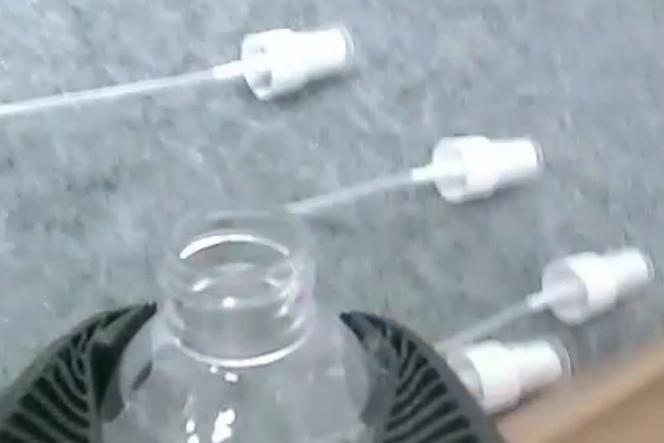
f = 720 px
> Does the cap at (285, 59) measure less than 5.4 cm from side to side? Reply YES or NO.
YES
